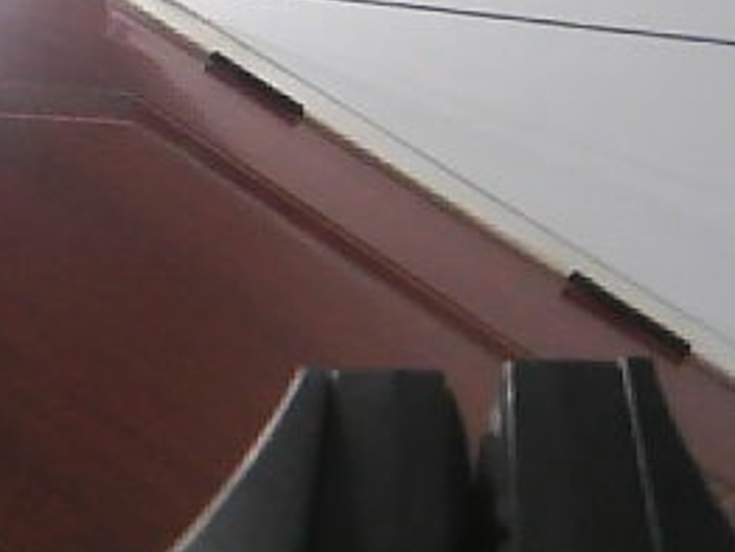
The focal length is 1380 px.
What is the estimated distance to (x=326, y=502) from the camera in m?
0.099

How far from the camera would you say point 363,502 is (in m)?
0.099

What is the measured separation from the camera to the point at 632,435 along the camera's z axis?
10.4 centimetres

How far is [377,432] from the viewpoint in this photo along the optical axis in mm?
107

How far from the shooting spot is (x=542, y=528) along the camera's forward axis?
0.311ft

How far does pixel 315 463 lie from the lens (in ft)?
0.337

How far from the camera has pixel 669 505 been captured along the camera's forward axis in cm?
9.8

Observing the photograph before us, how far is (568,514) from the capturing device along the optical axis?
0.096 metres
